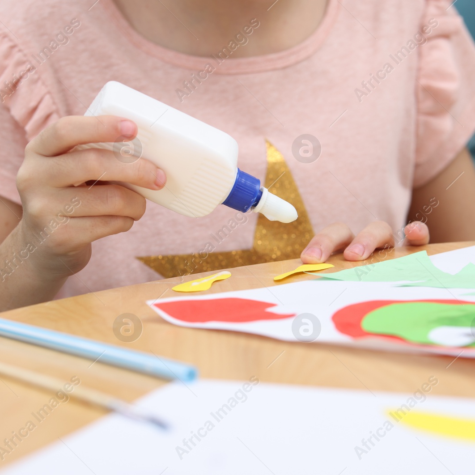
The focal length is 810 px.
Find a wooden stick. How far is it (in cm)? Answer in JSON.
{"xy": [52, 383], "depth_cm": 35.8}
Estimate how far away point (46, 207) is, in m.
0.51
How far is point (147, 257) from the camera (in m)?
0.73
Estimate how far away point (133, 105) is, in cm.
46.3
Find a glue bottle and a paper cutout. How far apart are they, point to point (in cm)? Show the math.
Glue bottle: pixel (185, 158), depth ≈ 47.8 cm
Paper cutout: pixel (441, 279), depth ≈ 49.3 cm
Gap across the image ≈ 17.2 cm
Depth gap = 49.3 − 47.8 = 1.5 cm
Straight-line distance = √(gap across the image² + depth gap²) = √(17.2² + 1.5²) = 17.3 cm
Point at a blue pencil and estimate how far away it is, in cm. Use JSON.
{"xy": [88, 349], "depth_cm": 37.6}
